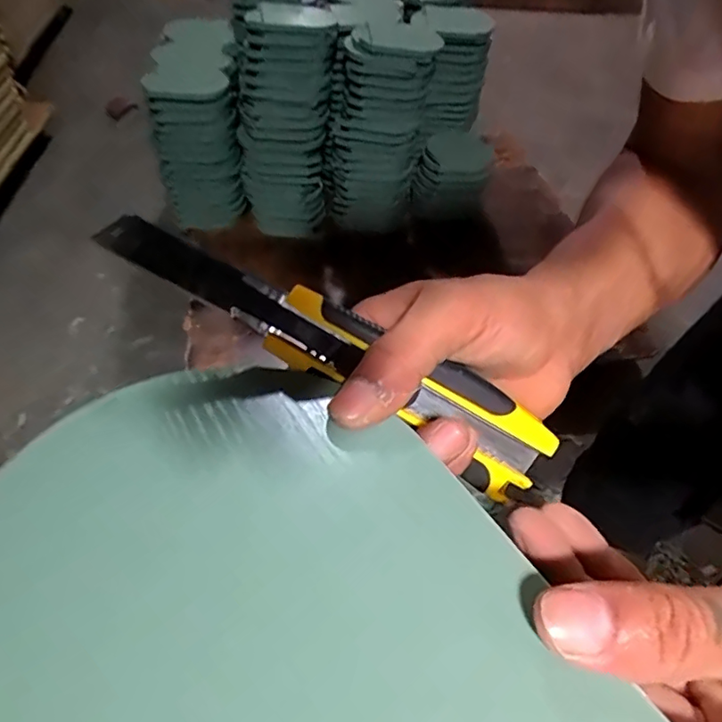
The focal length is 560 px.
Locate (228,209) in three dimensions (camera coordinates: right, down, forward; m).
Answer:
(-0.404, -0.462, 1.708)

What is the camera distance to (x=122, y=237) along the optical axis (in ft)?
0.650

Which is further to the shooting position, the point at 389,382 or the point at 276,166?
the point at 276,166

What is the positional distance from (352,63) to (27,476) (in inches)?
57.00

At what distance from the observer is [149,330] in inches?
64.14

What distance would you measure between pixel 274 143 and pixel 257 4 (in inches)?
12.94

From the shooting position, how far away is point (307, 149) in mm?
1567

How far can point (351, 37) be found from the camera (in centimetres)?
138.0

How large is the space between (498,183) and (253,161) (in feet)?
2.677

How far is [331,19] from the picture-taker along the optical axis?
1.563m

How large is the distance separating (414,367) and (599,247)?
0.534ft

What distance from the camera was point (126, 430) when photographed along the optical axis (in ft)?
0.607

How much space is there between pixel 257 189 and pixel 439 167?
0.559 m

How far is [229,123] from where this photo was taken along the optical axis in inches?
62.50

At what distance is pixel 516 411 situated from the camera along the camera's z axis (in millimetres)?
225

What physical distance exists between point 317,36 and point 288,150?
0.307 meters

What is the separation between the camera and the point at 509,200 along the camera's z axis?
5.836 feet

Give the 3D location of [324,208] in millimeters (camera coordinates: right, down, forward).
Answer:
(-114, -481, 1760)

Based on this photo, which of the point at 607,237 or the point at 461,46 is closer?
the point at 607,237

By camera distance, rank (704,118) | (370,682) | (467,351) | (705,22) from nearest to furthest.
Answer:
(370,682)
(467,351)
(705,22)
(704,118)

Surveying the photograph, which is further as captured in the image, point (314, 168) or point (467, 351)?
point (314, 168)

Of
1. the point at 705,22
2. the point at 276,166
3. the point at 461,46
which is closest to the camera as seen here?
the point at 705,22

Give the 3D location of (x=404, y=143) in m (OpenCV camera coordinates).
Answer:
(0.120, -0.601, 1.549)
